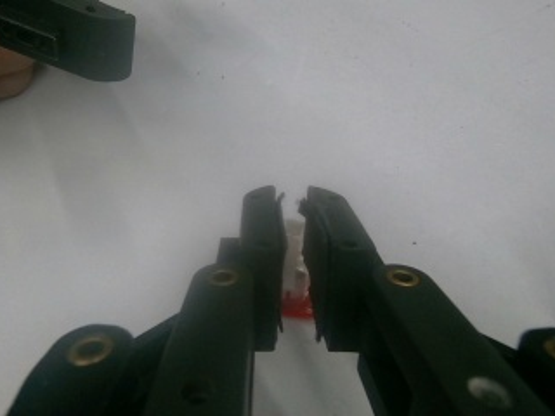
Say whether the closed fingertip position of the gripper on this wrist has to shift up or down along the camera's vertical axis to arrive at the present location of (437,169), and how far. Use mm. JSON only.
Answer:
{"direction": "up", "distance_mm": 22}

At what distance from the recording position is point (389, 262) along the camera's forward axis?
0.130 metres

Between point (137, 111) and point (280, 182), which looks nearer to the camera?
point (280, 182)

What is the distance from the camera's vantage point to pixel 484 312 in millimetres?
120

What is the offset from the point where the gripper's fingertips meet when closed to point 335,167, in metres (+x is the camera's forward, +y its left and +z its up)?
(0.045, -0.020, 0.023)

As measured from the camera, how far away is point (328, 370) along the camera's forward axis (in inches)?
4.31

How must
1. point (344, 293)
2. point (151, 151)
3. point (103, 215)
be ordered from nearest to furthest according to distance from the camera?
point (344, 293) → point (103, 215) → point (151, 151)

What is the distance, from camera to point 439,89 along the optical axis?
0.616 ft

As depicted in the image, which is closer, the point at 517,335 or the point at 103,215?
the point at 517,335

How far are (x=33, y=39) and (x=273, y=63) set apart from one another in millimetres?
113

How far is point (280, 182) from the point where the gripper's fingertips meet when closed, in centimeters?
4.3

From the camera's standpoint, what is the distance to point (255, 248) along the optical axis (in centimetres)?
7.8

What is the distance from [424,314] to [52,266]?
0.413 ft

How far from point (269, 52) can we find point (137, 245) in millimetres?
133

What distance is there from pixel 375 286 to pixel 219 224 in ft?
0.269

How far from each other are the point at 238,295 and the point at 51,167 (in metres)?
0.137

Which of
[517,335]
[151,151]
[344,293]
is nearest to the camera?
[344,293]

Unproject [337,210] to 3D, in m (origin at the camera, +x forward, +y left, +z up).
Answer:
(0.092, -0.014, -0.001)

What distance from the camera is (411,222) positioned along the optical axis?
140 mm

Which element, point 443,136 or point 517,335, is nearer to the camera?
point 517,335

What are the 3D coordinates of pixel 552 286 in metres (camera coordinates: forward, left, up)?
(0.125, -0.089, -0.026)

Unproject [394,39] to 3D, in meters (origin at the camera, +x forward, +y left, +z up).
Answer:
(0.216, -0.066, 0.096)

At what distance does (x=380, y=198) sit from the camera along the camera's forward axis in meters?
0.147

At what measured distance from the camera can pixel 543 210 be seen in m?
0.143

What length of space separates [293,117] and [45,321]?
0.422 ft

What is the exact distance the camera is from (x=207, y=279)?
70mm

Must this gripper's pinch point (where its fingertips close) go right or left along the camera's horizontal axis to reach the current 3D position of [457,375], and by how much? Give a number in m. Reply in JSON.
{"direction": "right", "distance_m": 0.019}
